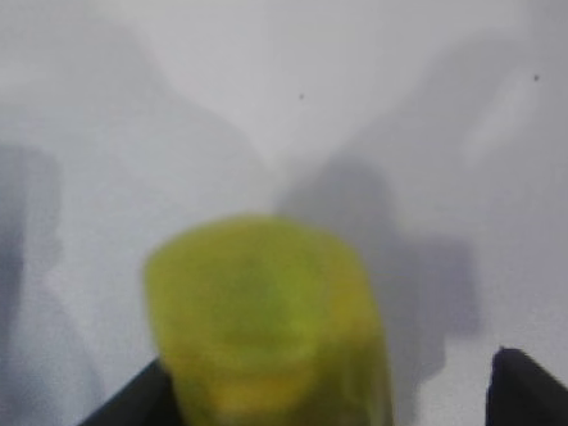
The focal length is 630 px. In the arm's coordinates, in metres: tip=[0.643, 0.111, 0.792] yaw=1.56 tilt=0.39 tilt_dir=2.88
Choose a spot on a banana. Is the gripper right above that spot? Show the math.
Banana: at (278, 379)
Going straight down, the gripper lands at: (341, 395)
Error right in the image ≈ -0.012 m
Error up in the image ≈ 0.008 m
Image right, in the arm's axes = (cos(yaw), sin(yaw)) = (cos(1.56), sin(1.56)) = (0.011, 1.000)
Image up, in the arm's axes = (-sin(yaw), cos(yaw)) = (-1.000, 0.011)
Move = error right × image right + error up × image up = -0.012 × (0.011, 1.000) + 0.008 × (-1.000, 0.011) = (-0.008, -0.012) m
Target = tip + move = (0.643, 0.111) + (-0.008, -0.012) = (0.635, 0.099) m
Length of the move = √((-0.008)² + (-0.012)²) = 0.014 m
Lined up (within 0.02 m)? 0.014 < 0.02, so yes
